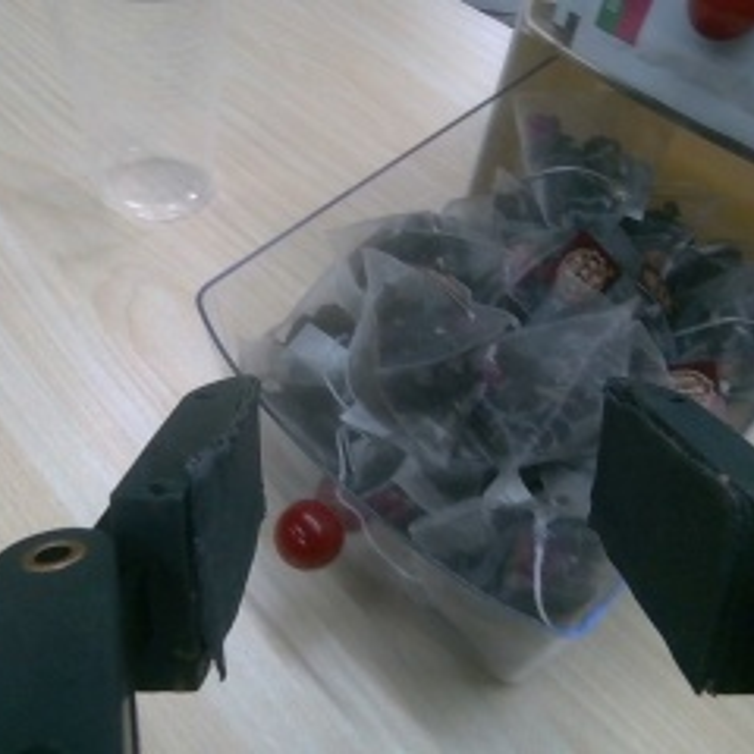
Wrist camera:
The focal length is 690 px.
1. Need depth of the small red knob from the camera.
6.5 inches
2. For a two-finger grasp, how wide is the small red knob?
0.6 inches
